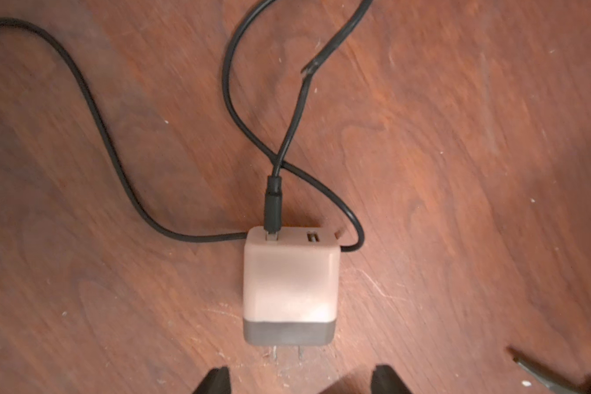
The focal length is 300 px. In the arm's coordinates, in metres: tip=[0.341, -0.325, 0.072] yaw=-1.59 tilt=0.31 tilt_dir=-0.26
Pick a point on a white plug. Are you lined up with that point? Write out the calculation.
White plug: pixel (290, 279)
Where the gripper would land: (297, 316)
Offset right in the picture ≈ -0.003 m
Offset up in the picture ≈ 0.016 m
Picture right, in the arm's axes = (cos(yaw), sin(yaw)) = (cos(-1.59), sin(-1.59)) = (-0.019, -1.000)
Picture up, in the arm's axes = (-sin(yaw), cos(yaw)) = (1.000, -0.019)
Move = offset right · picture right + offset up · picture up = -0.003 · (-0.019, -1.000) + 0.016 · (1.000, -0.019) = (0.016, 0.003) m
New position = tip + move = (0.341, -0.325) + (0.016, 0.003) = (0.357, -0.322) m
Length of the move = √(0.016² + 0.003²) = 0.016 m
Lined up (within 0.02 m)? 0.016 < 0.02, so yes
